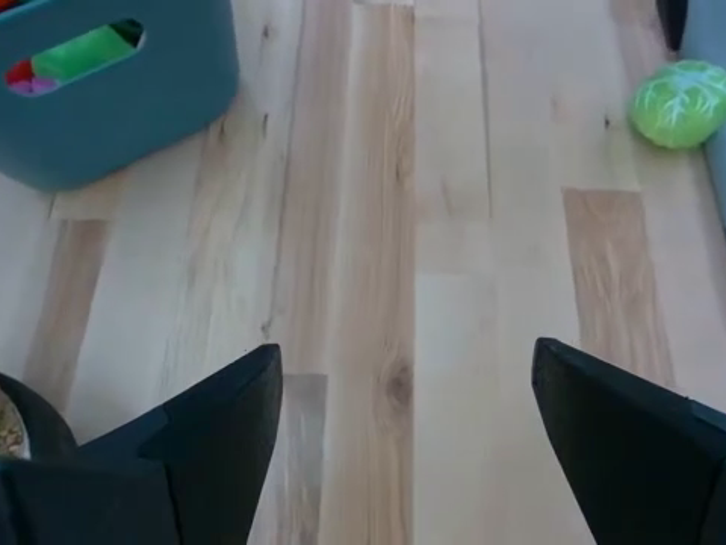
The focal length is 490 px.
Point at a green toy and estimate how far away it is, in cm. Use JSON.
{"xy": [682, 103], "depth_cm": 26.6}
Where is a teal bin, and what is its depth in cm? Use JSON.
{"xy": [58, 137], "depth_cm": 24.5}
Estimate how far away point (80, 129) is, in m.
0.25
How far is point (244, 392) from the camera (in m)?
0.08
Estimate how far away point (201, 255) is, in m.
0.28
